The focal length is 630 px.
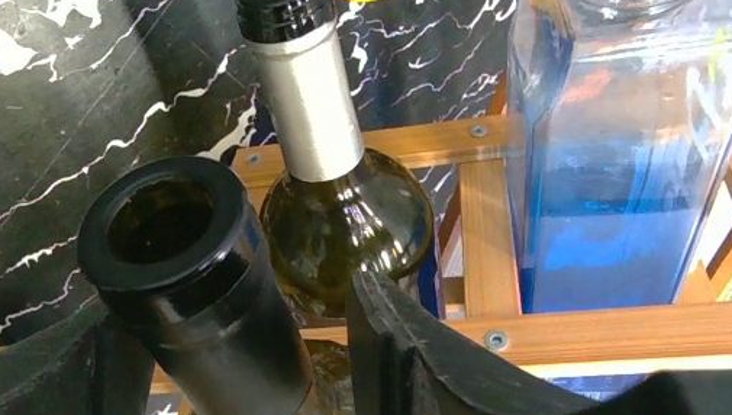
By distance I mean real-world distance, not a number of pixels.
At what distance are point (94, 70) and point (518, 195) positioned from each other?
16.8 centimetres

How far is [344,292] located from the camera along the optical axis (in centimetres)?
24.1

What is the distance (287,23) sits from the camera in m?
0.176

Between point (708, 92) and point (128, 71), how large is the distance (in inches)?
7.85

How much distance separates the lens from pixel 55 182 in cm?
24.3

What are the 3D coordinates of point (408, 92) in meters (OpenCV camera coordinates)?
(0.023, -0.068, 0.377)

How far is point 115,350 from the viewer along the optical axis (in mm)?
98

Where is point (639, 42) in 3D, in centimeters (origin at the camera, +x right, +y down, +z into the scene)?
(7.2, -4.4, 17.7)

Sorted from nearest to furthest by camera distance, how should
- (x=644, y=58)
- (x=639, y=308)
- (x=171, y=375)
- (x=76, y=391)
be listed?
(x=76, y=391) → (x=171, y=375) → (x=644, y=58) → (x=639, y=308)

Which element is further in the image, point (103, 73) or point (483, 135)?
point (483, 135)

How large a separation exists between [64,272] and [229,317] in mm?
204

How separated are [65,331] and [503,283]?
6.89 inches

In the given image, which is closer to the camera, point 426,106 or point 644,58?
point 644,58

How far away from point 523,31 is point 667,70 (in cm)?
4.5

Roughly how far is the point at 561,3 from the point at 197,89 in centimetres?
15.5

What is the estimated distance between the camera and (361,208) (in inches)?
9.17

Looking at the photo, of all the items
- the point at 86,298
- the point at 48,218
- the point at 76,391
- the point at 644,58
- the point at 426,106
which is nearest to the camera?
the point at 76,391

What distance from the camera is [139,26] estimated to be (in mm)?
238

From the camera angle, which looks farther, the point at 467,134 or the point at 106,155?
the point at 467,134

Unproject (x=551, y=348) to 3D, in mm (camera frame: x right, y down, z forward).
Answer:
(59, 46, 213)

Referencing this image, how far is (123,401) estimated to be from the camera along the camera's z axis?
0.105 metres

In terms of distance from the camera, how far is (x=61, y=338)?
0.092 metres

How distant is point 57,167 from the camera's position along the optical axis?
240mm
